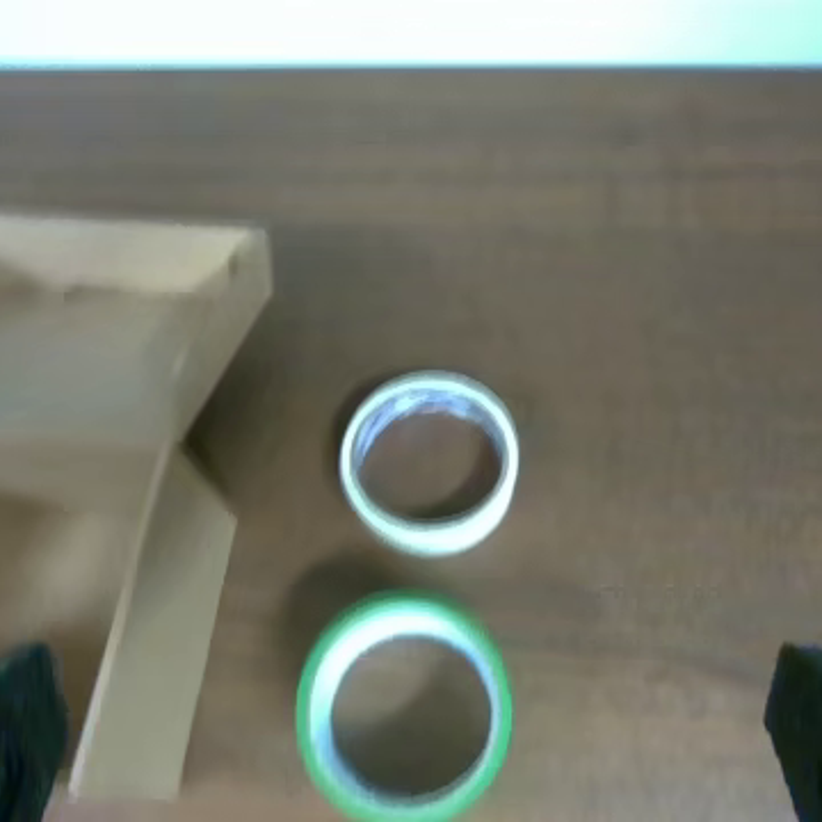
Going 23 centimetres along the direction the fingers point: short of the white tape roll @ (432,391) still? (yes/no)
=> Yes
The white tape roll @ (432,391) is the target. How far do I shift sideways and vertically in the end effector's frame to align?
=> 0.3 centimetres to the right; 9.0 centimetres down
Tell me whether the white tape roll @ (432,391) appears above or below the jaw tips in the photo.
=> Above
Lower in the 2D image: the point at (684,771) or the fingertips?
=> The point at (684,771)
